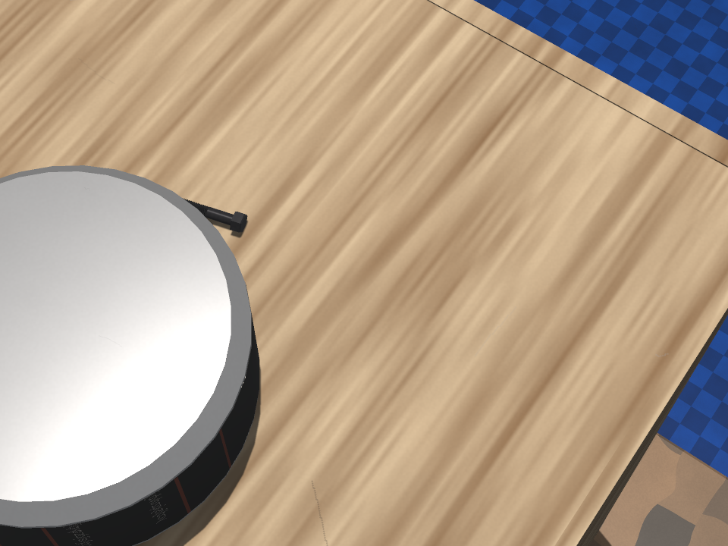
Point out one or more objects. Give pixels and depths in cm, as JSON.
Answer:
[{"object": "bolt", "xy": [223, 216], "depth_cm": 32.9}]

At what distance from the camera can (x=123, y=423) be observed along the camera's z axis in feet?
0.89

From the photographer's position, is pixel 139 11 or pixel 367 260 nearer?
pixel 367 260

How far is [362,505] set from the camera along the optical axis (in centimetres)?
30.0

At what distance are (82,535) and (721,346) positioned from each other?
1.30 metres

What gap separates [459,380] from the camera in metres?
0.31

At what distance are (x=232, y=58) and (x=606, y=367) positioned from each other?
0.13 meters

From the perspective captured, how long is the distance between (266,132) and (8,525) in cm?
12.6

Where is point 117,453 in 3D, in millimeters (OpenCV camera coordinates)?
(-50, 37, 269)

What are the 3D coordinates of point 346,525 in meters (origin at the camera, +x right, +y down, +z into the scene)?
(-0.004, 0.057, 0.298)

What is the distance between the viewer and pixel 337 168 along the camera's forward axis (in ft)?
1.11

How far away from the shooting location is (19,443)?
270 millimetres

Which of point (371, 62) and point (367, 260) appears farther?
point (371, 62)

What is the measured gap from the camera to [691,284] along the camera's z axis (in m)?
0.33

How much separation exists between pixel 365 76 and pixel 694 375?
1188 millimetres

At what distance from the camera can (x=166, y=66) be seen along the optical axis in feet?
1.16

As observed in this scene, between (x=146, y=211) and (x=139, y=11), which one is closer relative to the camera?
(x=146, y=211)

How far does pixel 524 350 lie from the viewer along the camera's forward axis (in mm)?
317
